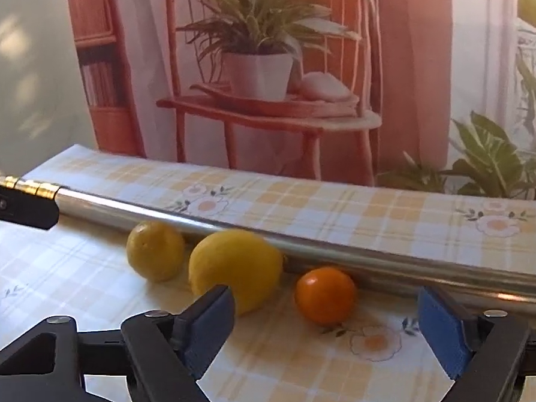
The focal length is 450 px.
<question>Is the width of the orange above 8 centimetres?</question>
<answer>no</answer>
<question>distance camera the orange
Don't use digits.</question>
<answer>twenty-seven centimetres</answer>
